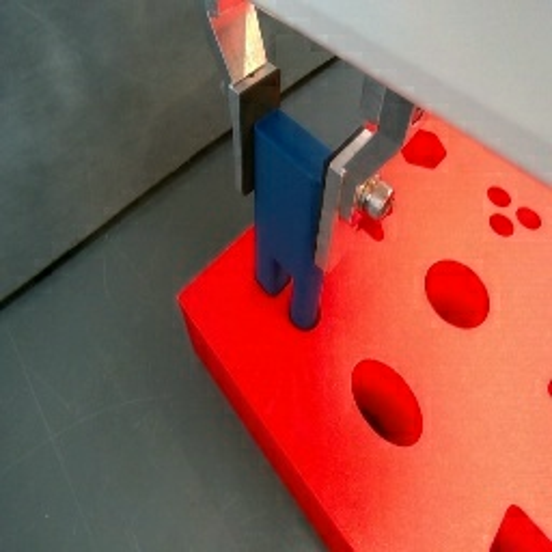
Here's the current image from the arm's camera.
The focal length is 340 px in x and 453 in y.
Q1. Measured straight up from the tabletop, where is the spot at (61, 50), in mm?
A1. Roughly 81 millimetres

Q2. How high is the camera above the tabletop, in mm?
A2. Roughly 210 millimetres

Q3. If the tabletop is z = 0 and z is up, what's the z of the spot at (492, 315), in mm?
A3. Roughly 49 millimetres

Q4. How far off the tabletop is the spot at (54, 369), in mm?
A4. Roughly 0 millimetres

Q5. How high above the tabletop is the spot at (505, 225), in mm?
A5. Roughly 45 millimetres

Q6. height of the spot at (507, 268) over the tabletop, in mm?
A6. Roughly 49 millimetres

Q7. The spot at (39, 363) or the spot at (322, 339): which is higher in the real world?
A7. The spot at (322, 339)

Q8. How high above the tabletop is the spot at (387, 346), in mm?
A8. Roughly 49 millimetres

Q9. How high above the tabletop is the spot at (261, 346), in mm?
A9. Roughly 48 millimetres

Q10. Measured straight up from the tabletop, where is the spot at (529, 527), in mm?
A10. Roughly 46 millimetres

